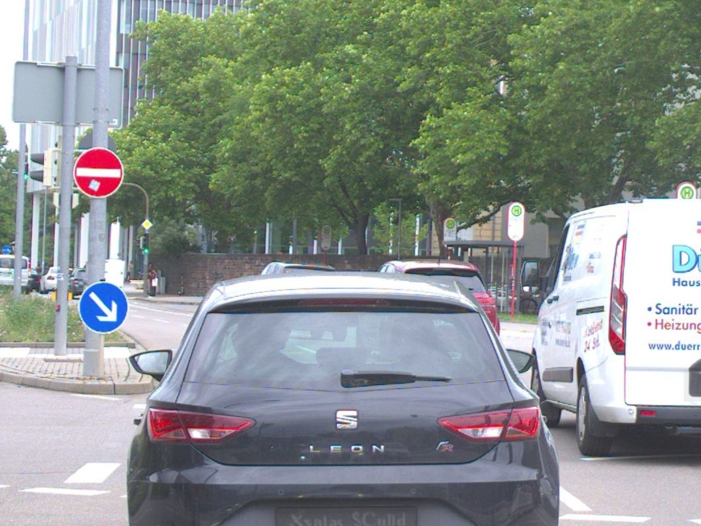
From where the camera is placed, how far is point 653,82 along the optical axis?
7483 cm

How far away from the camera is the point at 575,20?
250ft

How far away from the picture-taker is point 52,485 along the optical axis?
1584 centimetres

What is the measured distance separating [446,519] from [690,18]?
65852 mm

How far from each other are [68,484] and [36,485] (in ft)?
0.97

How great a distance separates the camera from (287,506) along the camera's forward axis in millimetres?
8174

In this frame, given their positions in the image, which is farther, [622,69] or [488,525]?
[622,69]

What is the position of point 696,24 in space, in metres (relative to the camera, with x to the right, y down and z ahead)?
(11.18, -7.62, 73.30)

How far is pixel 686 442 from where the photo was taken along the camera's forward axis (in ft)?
55.1

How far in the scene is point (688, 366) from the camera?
16.2m

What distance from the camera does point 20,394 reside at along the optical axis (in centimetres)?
2663

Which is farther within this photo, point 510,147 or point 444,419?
point 510,147

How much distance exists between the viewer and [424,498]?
8.14 meters

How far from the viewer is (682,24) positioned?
238ft

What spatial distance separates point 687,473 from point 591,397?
1.43 meters

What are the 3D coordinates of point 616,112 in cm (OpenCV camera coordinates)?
(893, -501, 7631)

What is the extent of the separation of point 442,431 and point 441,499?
0.25 m

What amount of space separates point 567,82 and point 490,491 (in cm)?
6771

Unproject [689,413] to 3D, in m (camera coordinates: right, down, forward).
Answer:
(2.44, 1.07, 16.30)

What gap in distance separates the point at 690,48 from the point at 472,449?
66.0 meters
